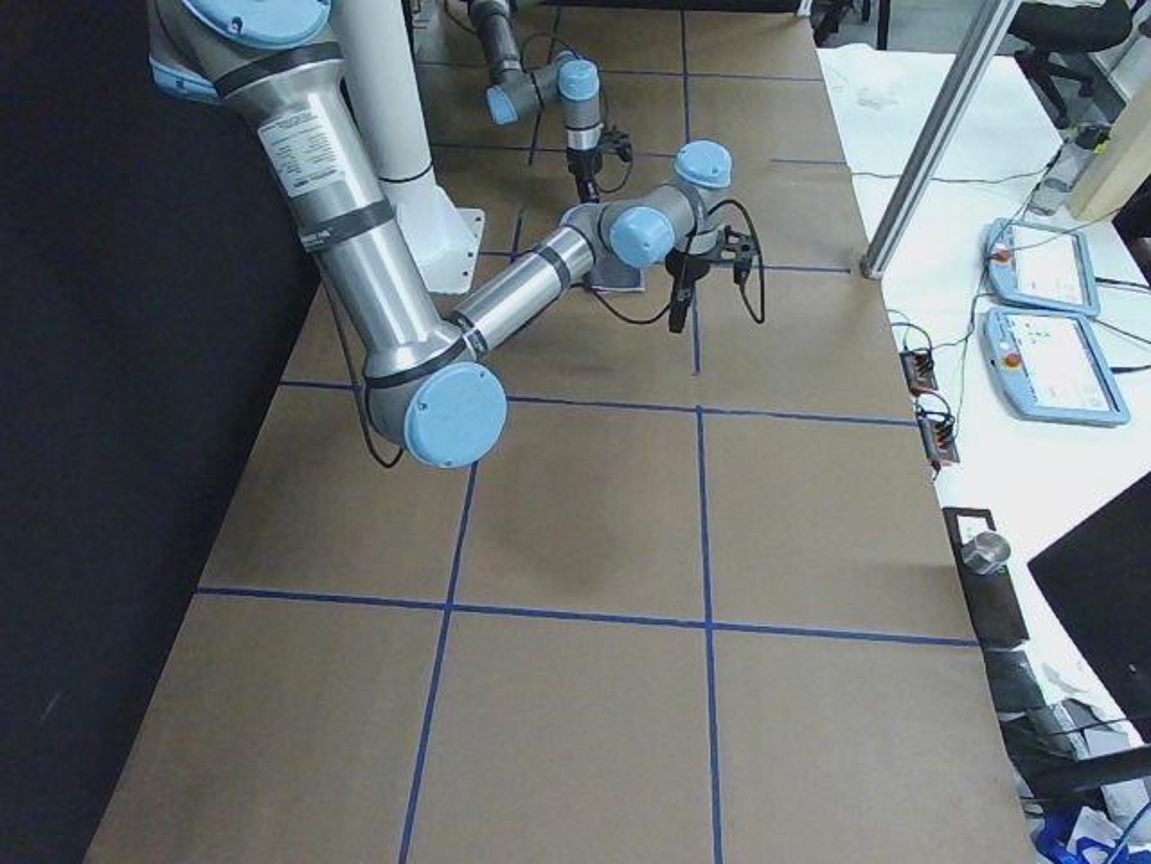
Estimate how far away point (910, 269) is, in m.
1.610
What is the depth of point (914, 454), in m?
1.180
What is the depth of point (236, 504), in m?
1.122
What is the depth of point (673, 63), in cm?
196.1
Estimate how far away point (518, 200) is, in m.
1.589
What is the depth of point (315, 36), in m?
0.559
